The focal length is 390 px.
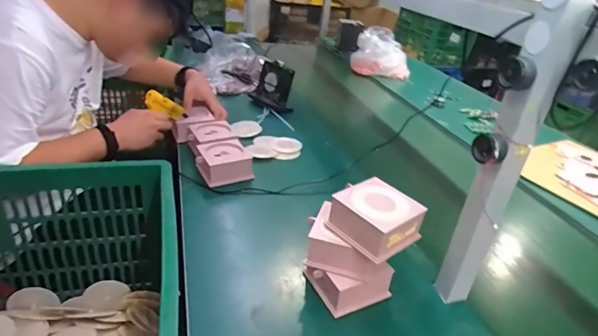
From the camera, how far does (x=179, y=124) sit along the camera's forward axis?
1029mm

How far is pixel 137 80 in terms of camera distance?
1.216 m

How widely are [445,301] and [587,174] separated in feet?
2.208

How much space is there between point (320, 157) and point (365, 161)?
0.197m

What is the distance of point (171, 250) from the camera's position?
19.72 inches

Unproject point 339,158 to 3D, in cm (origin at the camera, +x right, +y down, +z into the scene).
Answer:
(11.3, -2.7, 108.2)

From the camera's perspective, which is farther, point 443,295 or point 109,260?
point 109,260

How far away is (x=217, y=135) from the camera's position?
3.260ft

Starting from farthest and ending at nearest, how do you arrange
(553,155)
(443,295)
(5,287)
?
(553,155), (5,287), (443,295)

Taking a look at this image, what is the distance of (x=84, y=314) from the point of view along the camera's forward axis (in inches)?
28.91

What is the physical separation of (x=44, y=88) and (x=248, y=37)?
141.5cm

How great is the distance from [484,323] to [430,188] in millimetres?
438

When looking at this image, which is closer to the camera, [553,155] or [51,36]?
[51,36]

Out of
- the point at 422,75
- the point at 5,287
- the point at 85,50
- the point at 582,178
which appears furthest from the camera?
the point at 422,75

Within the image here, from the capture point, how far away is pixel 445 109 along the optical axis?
1459 mm

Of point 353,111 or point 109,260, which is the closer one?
point 109,260

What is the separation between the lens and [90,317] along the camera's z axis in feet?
2.409

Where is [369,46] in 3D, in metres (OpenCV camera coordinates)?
(0.302, -0.520, 1.672)

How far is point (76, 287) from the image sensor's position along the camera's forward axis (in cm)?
76.9

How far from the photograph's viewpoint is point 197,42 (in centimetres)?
98.2

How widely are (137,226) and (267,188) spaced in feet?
0.965

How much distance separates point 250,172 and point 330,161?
0.259 metres

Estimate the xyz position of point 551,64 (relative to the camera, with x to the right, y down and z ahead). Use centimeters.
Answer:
(28.8, -11.9, 44.7)
